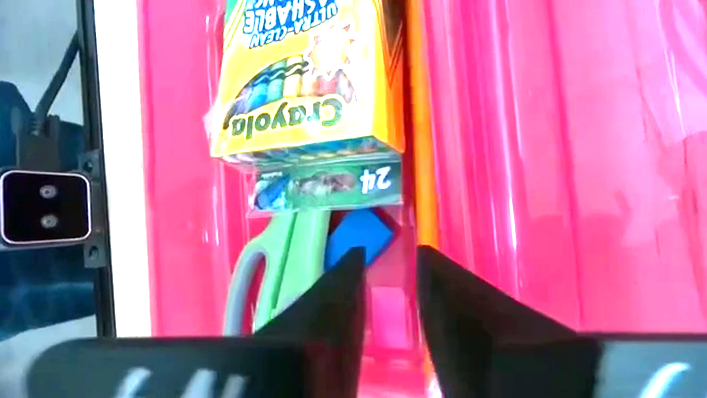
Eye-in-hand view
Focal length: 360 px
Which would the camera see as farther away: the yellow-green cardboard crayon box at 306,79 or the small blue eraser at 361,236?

small blue eraser

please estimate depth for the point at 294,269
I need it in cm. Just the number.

14

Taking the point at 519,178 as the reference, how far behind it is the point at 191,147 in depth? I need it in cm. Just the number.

6

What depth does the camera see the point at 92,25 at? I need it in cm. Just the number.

24

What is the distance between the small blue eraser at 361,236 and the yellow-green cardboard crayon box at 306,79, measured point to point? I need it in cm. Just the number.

6

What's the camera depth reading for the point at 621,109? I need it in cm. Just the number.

11

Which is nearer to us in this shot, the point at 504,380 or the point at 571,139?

point at 504,380

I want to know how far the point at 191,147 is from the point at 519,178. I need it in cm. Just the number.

15

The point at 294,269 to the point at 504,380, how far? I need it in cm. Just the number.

10

